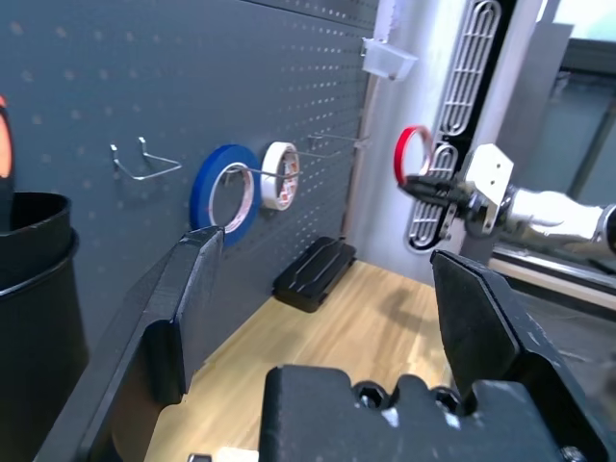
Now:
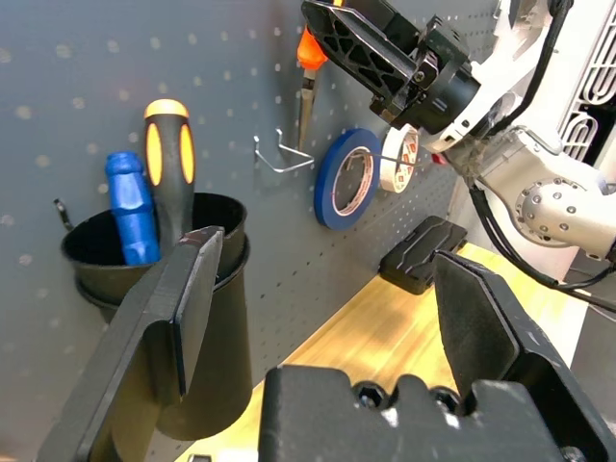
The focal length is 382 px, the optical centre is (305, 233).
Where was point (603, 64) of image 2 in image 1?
[455, 102]
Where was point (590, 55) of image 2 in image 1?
[443, 94]
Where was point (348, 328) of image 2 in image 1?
[242, 354]
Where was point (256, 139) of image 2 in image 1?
[113, 147]
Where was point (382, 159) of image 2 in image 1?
[262, 175]
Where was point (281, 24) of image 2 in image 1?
[134, 30]
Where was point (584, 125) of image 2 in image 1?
[447, 153]
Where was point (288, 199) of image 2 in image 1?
[157, 214]
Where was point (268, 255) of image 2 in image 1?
[137, 275]
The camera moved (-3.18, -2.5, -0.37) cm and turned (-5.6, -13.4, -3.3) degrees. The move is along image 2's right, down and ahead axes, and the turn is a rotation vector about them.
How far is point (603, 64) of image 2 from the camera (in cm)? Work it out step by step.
Match in image 1: (455, 102)
Lens distortion: small
Corrected for the turn = (455, 102) rotated by (5.6, 13.4, 3.3) degrees = (591, 50)
Parallax in y = 50 - 64 = -14 px
Pixels from centre = 50 - 233 = -183 px
Depth = (focal length * move down - pixels from centre * move ahead) / parallax = (382 * (-2.5) - (-183) * (-0.37)) / (-14) = (-955 - 67.71) / (-14) = -1022.71 / (-14) = 73.1 cm
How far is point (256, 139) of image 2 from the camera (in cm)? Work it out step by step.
Match in image 1: (113, 147)
Lens distortion: small
Corrected for the turn = (113, 147) rotated by (5.6, 13.4, 3.3) degrees = (217, 108)
Parallax in x = 217 - 256 = -39 px
Pixels from centre = 217 - 305 = -88 px
Depth = (focal length * move right - pixels from centre * move ahead) / parallax = (382 * (-3.18) - (-88) * (-0.37)) / (-39) = (-1214.76 - 32.56) / (-39) = -1247.32 / (-39) = 32.0 cm
